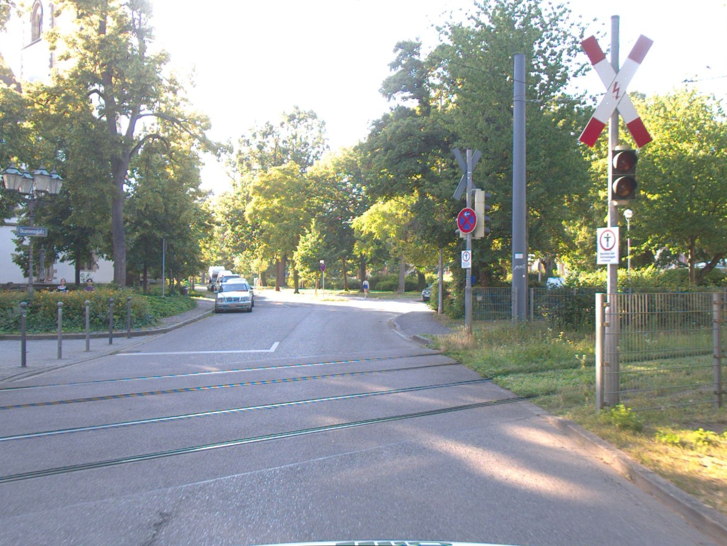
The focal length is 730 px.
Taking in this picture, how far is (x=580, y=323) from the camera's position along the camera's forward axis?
67.1ft

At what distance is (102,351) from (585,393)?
1037cm

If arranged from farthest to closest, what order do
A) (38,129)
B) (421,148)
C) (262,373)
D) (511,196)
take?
1. (38,129)
2. (421,148)
3. (511,196)
4. (262,373)

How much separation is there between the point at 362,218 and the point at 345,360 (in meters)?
48.2

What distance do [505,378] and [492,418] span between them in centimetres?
283

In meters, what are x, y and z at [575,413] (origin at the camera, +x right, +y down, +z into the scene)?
(2.25, 1.42, 7.80)

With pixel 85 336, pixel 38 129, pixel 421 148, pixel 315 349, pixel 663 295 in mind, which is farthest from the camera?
pixel 38 129

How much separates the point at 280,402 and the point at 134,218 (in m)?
29.3

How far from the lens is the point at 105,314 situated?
1995cm

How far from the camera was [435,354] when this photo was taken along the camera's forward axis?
48.0ft

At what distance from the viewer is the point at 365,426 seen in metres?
7.50

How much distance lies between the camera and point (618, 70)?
8.44 meters

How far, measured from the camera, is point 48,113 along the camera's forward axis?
93.4ft

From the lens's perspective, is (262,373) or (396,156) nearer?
(262,373)

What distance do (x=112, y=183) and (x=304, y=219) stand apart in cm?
4422

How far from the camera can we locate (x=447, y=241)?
88.9 ft

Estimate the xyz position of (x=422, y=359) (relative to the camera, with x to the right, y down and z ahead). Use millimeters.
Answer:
(1111, 1539, 13746)

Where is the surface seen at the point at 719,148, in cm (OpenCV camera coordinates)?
(1269, -422, 2628)

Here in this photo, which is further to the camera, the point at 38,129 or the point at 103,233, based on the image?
the point at 103,233

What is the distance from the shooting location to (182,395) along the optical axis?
9296mm

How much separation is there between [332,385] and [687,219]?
19.5 m

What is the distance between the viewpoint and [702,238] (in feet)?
86.8

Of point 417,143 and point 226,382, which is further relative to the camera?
point 417,143
